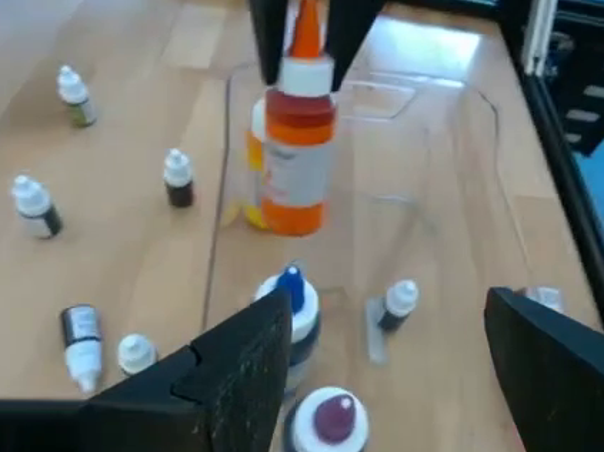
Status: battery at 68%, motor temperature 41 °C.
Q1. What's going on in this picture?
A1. An orange bottle with a pointed cap is held by dark gripper fingers above a wooden table, where a clear tray and several other small bottles sit.

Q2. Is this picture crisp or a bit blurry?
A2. A bit blurry

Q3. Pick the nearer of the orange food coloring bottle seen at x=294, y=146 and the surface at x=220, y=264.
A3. orange food coloring bottle seen at x=294, y=146

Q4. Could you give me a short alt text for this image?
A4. Small bottles with colorful and white caps scattered on a wooden table, with dark gripper fingers in view.

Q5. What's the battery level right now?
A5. The battery is at 68%.

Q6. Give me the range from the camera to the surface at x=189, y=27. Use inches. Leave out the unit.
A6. 19.1

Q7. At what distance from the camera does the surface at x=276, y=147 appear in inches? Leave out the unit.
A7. 8.9

